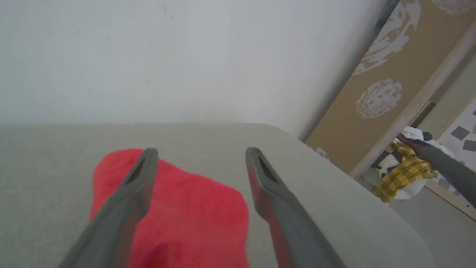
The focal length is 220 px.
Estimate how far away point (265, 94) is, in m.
0.79
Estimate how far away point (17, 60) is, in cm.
38.2
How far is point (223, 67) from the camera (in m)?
0.63
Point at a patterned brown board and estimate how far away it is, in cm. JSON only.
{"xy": [395, 72], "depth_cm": 76.1}
